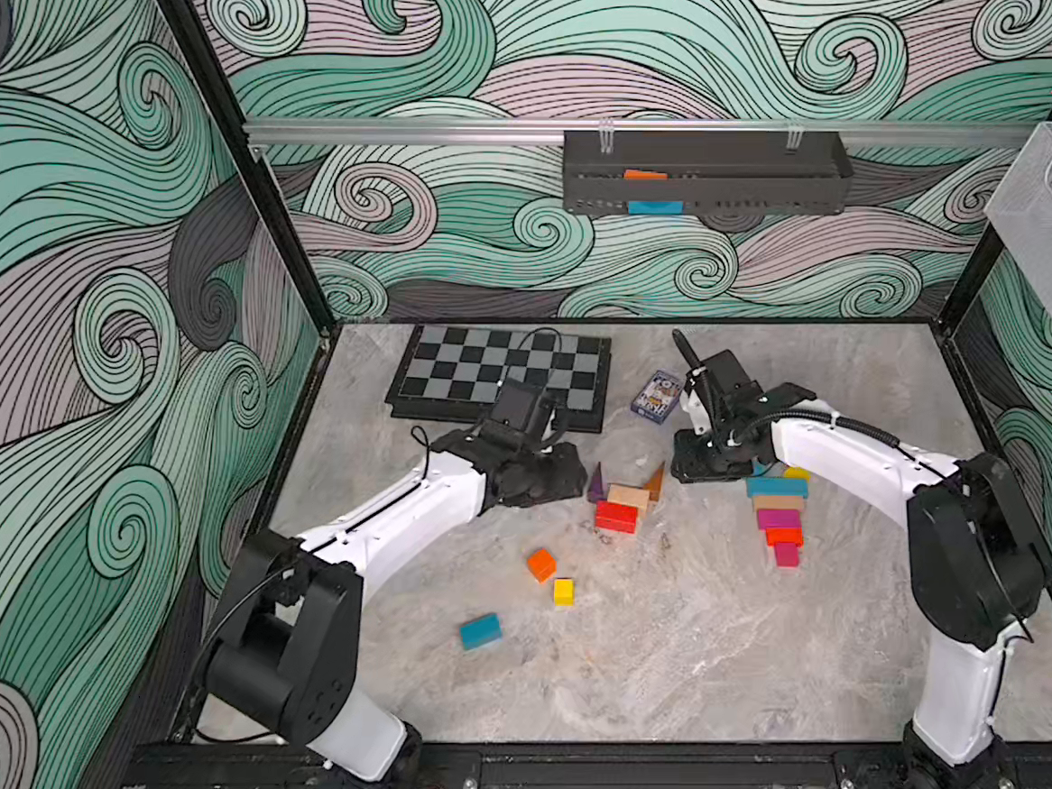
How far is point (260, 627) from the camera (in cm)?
47.6
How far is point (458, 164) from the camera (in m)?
1.034
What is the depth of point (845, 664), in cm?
84.2
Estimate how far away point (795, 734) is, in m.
0.791
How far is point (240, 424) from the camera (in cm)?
100.3
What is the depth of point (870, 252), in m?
1.171
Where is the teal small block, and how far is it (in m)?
(488, 628), 0.857 m
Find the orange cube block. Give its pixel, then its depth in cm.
(542, 565), 90.1 cm
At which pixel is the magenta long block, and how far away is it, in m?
(768, 518), 0.979 m
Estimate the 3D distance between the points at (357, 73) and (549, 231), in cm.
37.5
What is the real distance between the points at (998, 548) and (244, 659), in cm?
57.5
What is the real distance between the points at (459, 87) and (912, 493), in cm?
79.9
